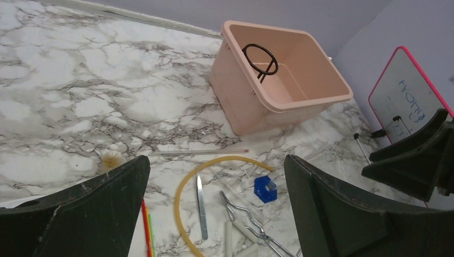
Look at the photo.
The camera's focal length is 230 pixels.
(1) How far left or right should I steer the arm to line up with the curved tan rubber tube seen at x=229, y=158 (cm)? Format: JSON Use signs: + is right.
Solution: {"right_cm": 0.9}
(2) Along the approach axis only, how far from the fingertips to the curved tan rubber tube seen at x=229, y=158 (cm)? Format: JSON
Solution: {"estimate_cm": 17.5}
